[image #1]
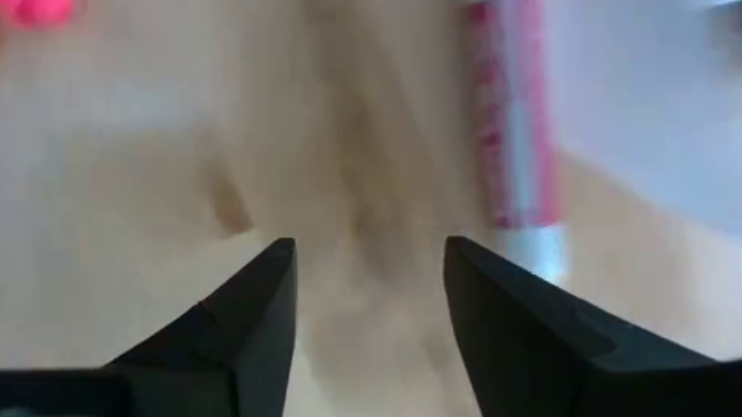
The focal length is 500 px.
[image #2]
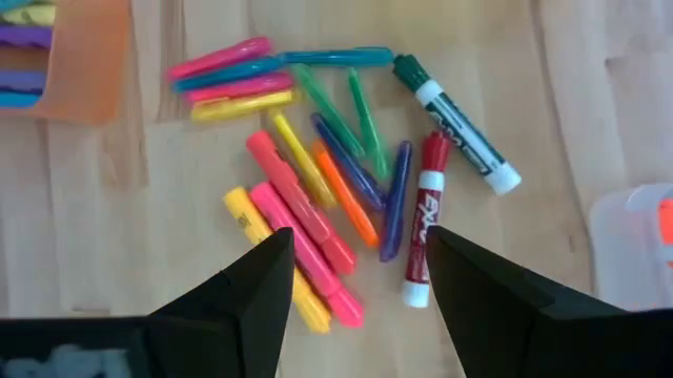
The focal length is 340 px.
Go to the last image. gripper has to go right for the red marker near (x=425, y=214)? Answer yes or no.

yes

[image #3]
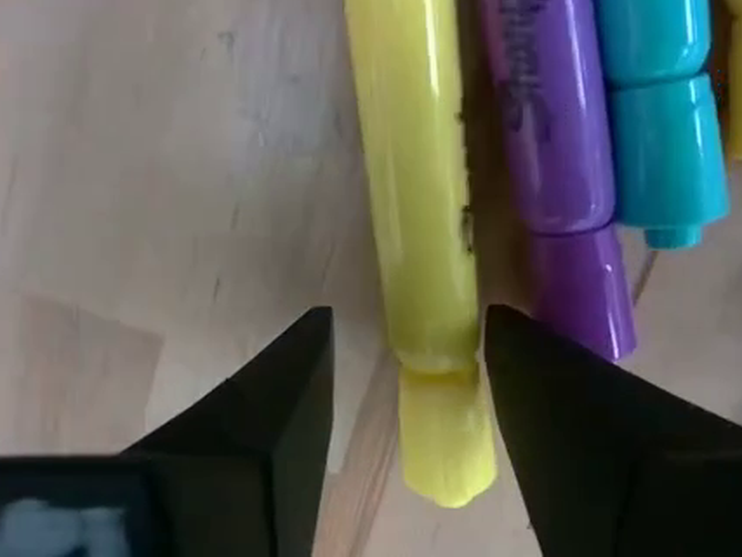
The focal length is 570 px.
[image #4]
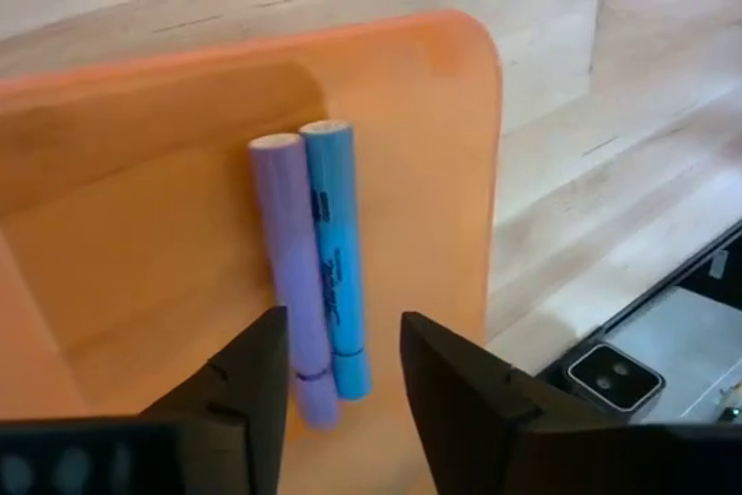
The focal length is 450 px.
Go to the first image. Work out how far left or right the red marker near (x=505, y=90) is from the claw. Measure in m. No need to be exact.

right 0.04 metres

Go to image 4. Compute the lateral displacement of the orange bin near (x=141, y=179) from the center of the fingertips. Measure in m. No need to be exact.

left 0.06 metres

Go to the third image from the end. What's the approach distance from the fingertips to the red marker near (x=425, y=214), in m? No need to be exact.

0.12 metres

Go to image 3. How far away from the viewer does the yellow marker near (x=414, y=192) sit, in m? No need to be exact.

0.09 metres

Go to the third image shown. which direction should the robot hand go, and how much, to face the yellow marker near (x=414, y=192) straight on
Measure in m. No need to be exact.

left 0.00 metres; up 0.03 metres

